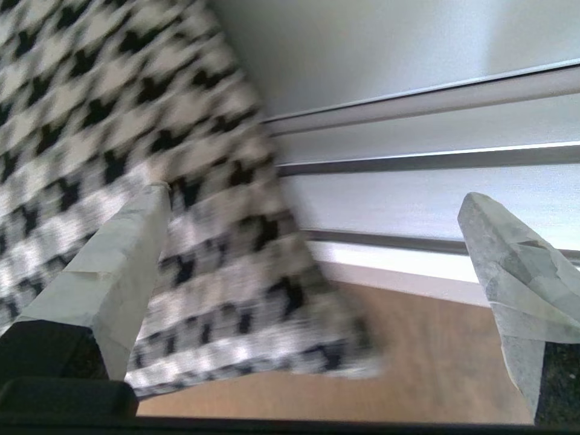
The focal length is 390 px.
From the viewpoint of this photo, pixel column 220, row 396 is 48.9 cm away.
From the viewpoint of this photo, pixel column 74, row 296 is 8.0 cm away.
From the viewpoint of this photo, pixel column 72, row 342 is 6.9 cm away.
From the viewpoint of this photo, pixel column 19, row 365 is 6.4 cm away.
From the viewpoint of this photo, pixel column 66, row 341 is 6.9 cm away.
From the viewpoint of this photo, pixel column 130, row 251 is 9.4 cm away.
